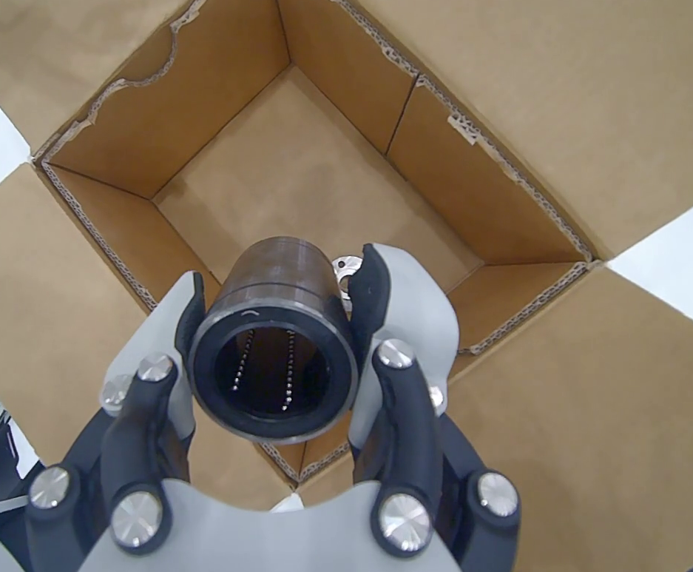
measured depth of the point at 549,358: 21 cm.
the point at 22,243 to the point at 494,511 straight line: 30 cm.
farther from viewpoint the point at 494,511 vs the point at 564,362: The point at 564,362.
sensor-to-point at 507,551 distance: 7 cm.
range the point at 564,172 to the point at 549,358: 10 cm.
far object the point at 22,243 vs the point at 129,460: The point at 22,243.
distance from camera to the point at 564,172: 21 cm.
